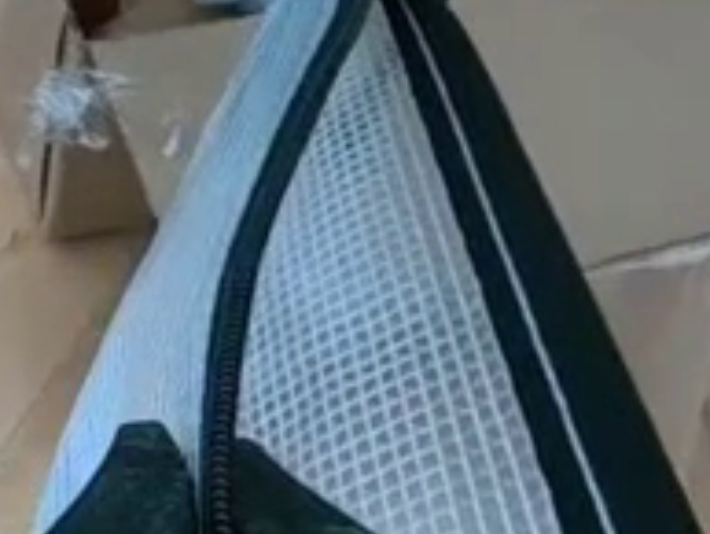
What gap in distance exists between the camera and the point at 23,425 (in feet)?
1.419

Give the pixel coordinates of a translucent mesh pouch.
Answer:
(402,395)

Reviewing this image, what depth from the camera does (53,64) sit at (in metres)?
0.367

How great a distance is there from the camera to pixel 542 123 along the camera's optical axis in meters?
0.405

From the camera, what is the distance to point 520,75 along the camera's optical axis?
0.413 meters

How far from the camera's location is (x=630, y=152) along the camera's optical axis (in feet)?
1.340

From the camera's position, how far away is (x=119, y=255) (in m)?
0.482

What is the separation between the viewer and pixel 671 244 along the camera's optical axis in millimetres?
393

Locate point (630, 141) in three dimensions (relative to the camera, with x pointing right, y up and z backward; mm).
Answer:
(84, 40, -410)

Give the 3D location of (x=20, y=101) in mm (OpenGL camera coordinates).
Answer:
(-132, 66, -456)

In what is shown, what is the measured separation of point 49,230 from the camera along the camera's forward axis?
472 mm

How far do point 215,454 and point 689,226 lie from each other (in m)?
0.320
